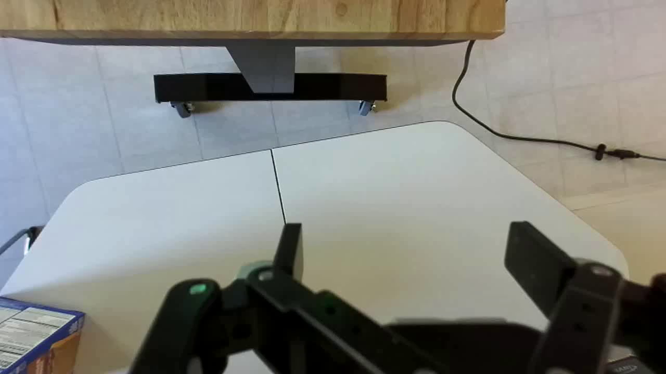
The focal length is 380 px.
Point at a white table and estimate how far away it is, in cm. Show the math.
Pixel: (447, 197)
Edges: (11, 275), (577, 216)
Apparent size = √((577 - 11)² + (275 - 216)²) = 569 px
Actual size ≈ 70.4 cm
Depth = focal length × actual size / apparent size = 380 × 70.4 / 569 = 47.0 cm
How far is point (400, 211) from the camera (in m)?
0.486
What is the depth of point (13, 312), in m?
0.423
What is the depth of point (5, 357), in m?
0.352
